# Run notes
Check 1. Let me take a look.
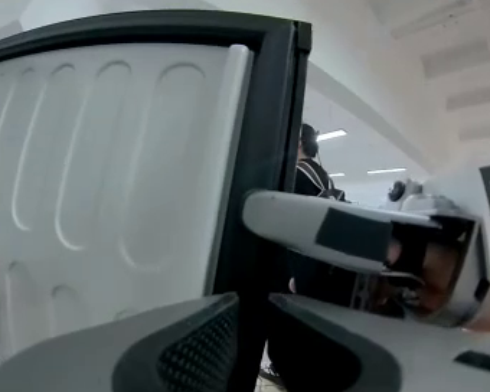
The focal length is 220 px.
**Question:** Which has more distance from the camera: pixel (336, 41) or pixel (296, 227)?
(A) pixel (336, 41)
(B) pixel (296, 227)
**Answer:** (A)

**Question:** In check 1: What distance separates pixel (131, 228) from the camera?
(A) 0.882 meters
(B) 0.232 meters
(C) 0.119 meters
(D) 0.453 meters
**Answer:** (C)

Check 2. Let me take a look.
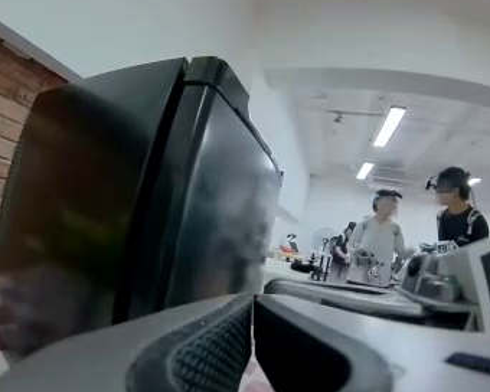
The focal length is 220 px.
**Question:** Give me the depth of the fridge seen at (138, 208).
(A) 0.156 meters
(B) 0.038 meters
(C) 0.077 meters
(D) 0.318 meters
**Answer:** (A)

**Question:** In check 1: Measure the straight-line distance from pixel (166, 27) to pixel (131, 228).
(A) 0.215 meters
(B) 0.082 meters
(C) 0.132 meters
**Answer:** (C)

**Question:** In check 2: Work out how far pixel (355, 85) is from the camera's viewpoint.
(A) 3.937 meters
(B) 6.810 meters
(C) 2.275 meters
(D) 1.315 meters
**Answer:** (D)

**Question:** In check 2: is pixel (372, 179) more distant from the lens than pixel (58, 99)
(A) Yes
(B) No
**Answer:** (A)

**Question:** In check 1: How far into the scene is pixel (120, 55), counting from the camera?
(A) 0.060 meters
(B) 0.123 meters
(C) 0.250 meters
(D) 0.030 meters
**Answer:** (B)

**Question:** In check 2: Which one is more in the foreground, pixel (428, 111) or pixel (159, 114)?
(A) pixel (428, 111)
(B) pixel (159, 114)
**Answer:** (B)

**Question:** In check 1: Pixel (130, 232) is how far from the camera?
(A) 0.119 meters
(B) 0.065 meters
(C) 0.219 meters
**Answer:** (A)

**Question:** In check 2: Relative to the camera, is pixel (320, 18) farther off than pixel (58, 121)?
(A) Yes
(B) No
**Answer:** (A)

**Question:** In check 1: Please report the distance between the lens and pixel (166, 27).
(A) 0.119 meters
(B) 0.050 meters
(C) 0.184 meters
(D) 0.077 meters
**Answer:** (A)

